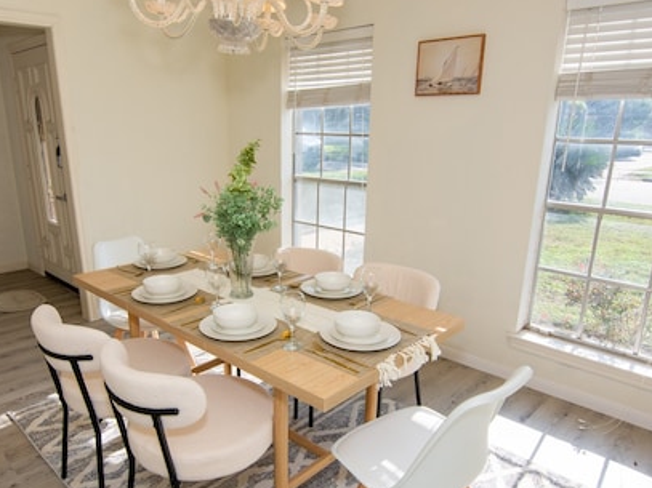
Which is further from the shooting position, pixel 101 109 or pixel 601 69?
pixel 101 109

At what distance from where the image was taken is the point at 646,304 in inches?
103

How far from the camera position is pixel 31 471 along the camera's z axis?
206 cm

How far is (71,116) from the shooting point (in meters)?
3.45

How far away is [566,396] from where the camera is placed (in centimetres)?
280

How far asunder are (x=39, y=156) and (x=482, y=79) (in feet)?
13.1

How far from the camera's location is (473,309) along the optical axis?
312 centimetres

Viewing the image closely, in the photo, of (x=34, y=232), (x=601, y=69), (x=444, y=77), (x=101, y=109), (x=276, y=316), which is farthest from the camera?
(x=34, y=232)

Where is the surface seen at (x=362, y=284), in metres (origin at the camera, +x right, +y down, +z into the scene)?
(0.16, 0.18, 2.11)

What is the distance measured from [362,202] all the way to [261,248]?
1241mm

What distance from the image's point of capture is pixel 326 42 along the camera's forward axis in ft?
11.9

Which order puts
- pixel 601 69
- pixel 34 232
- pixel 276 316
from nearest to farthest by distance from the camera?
pixel 276 316
pixel 601 69
pixel 34 232

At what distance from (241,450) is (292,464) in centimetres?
72

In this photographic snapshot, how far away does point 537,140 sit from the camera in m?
2.71

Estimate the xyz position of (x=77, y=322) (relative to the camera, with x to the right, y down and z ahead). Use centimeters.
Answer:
(-206, 65, 379)

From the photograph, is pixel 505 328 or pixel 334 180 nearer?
pixel 505 328

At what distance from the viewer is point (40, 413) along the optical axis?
2490mm

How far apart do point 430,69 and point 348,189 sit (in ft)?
3.49

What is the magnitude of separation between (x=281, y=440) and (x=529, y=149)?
2.08 m

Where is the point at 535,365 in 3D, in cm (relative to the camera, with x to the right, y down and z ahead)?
(126, 74, 292)

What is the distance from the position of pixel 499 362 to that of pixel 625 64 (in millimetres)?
1772

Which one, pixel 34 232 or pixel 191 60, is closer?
pixel 191 60

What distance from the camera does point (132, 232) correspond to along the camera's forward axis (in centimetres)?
394
